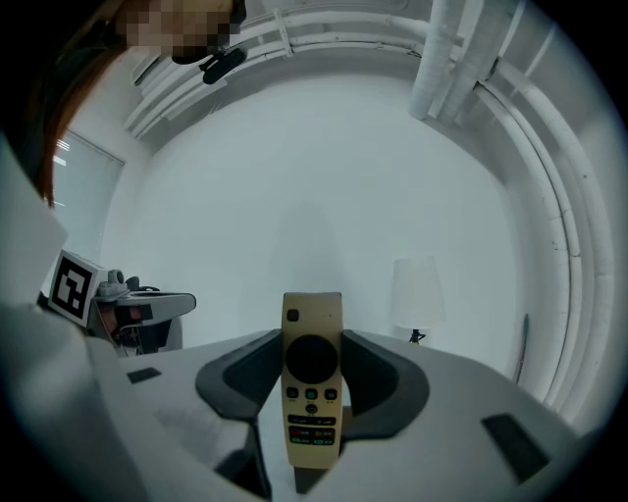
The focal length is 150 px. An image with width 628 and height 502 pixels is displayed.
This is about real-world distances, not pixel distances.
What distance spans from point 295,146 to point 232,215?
459mm

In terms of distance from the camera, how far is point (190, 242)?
666mm

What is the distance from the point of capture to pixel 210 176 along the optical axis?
71.6 cm

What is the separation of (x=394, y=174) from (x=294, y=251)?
530 millimetres

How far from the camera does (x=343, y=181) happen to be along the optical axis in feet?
1.864

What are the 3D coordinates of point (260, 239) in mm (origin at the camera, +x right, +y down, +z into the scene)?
(-222, -57, 589)

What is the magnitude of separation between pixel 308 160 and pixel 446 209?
0.639 meters

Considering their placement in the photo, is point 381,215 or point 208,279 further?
point 208,279

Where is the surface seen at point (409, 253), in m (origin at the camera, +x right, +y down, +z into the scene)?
(0.347, 0.000, 0.485)

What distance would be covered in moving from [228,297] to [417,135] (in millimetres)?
1202

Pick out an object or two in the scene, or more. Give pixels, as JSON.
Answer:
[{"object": "cream remote control", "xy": [312, 377]}]

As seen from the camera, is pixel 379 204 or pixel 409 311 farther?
pixel 379 204

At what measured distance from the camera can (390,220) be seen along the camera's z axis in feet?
1.691

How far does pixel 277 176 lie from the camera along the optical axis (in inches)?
24.60

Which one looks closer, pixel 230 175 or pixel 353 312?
pixel 353 312

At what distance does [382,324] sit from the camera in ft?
1.525

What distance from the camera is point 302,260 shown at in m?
0.548

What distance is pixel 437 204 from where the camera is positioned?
489 millimetres
